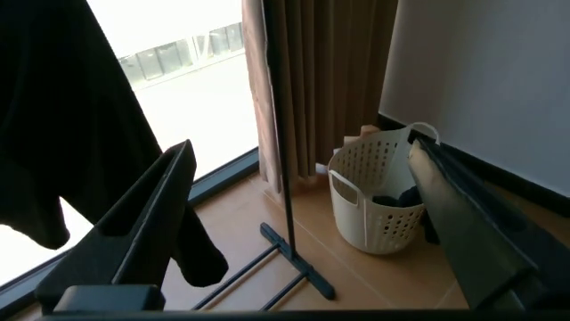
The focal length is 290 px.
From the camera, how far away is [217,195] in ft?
4.967

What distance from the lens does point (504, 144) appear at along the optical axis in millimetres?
1256

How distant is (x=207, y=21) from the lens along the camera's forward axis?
1.091 meters

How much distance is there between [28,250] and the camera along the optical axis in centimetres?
117.3

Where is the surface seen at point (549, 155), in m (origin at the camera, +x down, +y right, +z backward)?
(-0.020, 1.062, -1.134)

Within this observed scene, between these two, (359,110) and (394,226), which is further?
(359,110)

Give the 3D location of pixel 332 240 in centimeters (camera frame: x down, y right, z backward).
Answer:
(33.8, 21.4, -123.1)

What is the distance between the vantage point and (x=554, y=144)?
1109mm

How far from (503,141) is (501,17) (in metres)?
0.509

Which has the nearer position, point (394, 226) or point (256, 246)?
point (394, 226)

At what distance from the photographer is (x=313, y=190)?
1468 mm

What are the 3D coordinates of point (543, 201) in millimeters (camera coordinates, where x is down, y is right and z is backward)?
(173, 1096, -1198)

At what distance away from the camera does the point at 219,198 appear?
149.5 cm

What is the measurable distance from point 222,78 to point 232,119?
0.214 meters

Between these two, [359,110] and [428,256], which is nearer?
[428,256]

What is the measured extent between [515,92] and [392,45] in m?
0.609

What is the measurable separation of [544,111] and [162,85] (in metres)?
1.480

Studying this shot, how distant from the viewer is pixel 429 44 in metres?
1.348

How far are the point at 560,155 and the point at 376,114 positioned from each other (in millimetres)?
768

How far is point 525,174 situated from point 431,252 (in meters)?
0.567

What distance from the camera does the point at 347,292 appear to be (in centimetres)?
105.1
